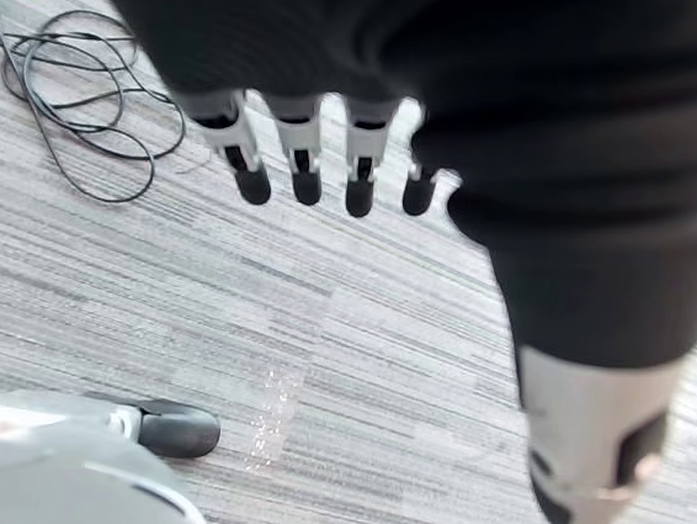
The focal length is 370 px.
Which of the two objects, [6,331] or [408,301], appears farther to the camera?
[408,301]

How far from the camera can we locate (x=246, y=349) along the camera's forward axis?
0.59m

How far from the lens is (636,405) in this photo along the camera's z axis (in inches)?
3.16

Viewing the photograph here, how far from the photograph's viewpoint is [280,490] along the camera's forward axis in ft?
1.84

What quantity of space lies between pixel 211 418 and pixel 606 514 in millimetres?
530

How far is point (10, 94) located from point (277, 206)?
416mm

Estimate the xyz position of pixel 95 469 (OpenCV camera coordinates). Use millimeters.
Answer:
(-123, 101, 180)

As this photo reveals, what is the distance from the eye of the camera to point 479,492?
2.190ft

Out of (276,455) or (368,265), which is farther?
(368,265)

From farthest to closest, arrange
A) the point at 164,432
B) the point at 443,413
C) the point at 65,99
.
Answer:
the point at 443,413, the point at 65,99, the point at 164,432

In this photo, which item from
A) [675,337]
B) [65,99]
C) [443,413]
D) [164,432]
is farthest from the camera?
[443,413]

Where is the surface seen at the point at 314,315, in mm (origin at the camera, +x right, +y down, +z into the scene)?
(-59, 91, 640)

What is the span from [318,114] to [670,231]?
102mm

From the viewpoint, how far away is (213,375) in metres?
0.56

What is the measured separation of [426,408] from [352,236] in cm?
34.4

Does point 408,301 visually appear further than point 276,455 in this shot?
Yes

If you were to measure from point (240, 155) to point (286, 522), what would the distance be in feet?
1.96

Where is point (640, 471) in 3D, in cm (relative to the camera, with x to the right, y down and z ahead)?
(7.5, 5.4, 9.3)

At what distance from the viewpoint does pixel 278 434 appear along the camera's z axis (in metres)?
0.58

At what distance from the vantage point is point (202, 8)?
0.174 feet

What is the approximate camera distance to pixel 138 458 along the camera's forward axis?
21.5cm

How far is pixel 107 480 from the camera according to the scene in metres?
0.18

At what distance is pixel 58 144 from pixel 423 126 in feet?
2.21
